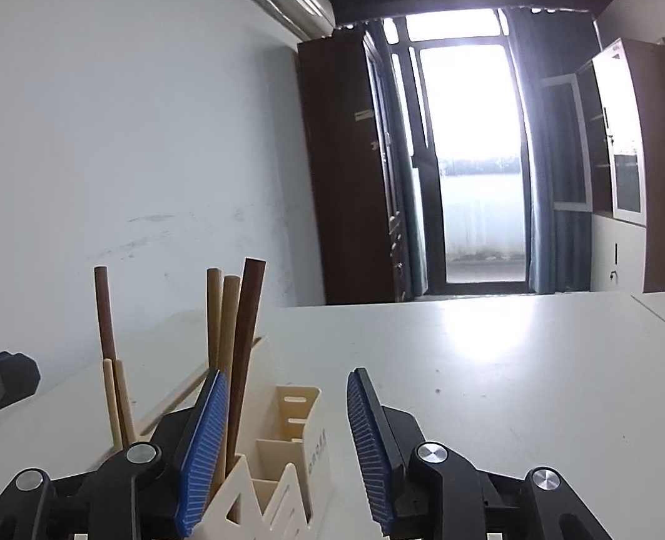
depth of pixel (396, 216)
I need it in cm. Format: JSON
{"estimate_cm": 213.1}
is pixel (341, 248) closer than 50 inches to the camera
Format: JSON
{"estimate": false}
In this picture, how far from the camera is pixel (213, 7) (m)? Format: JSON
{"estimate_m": 1.088}
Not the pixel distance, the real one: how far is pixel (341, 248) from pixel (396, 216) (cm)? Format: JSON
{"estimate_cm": 40.6}
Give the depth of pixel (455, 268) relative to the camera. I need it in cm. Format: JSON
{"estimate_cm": 275.4}
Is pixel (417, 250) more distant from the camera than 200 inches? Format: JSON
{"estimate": false}
